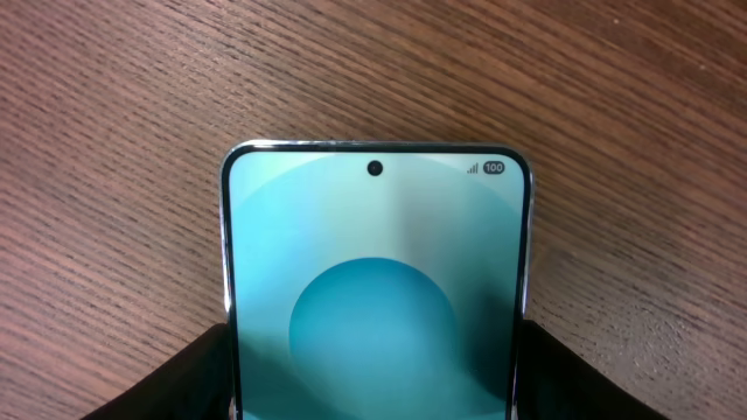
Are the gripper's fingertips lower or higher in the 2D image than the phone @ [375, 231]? In the 2D image, the gripper's fingertips appear lower than the phone @ [375, 231].
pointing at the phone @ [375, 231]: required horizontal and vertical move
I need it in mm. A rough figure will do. Right by 1 millimetre, up by 31 millimetres.
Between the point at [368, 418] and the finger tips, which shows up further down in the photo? In the photo, the point at [368, 418] appears further down.
